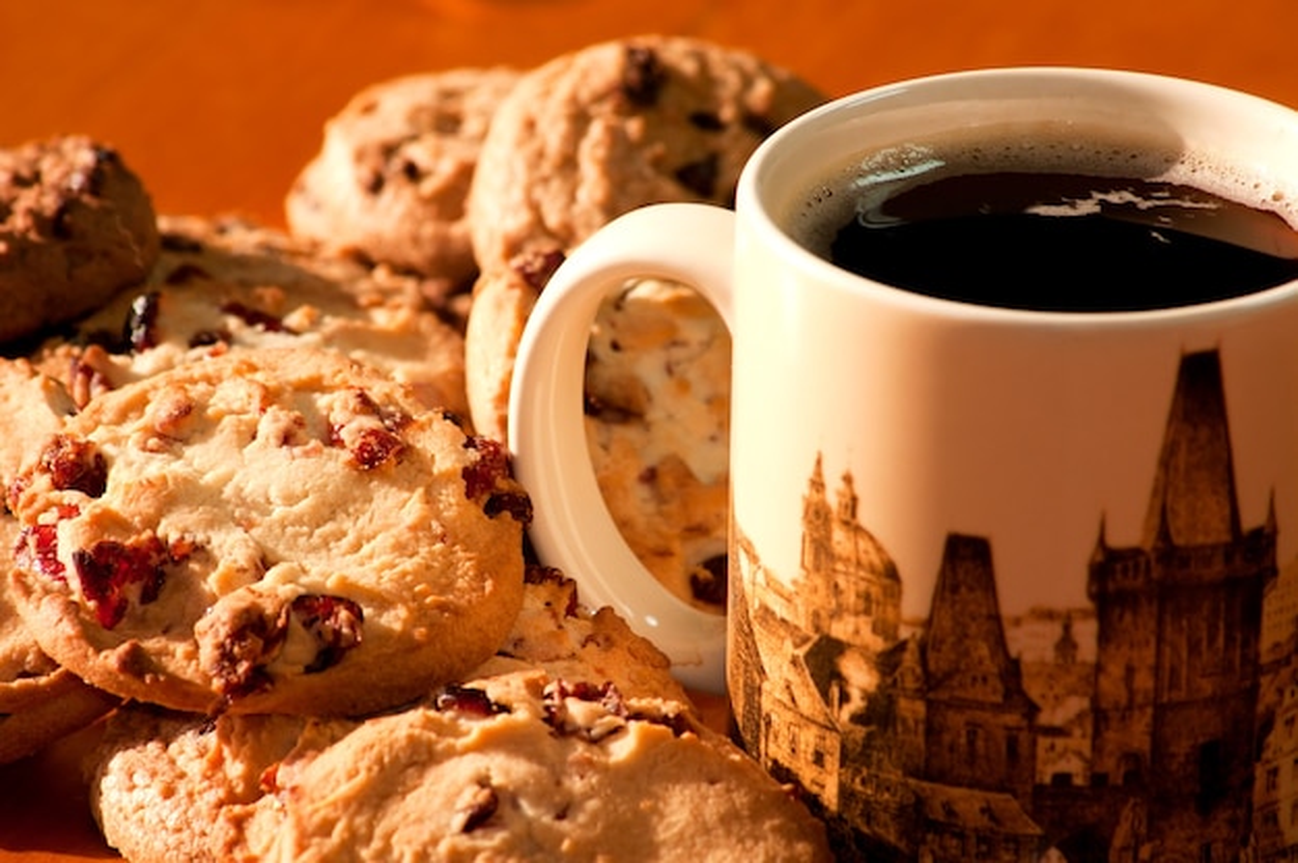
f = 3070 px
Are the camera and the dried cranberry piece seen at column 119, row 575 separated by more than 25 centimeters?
yep
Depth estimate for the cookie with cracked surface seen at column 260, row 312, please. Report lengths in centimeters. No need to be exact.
44 centimeters
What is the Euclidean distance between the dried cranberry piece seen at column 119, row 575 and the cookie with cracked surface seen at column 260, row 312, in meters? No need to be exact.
0.08 meters
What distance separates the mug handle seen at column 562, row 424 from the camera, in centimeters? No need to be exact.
39 centimeters
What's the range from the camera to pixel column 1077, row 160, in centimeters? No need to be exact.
36 centimeters
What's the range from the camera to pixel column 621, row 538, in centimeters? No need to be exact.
40 centimeters
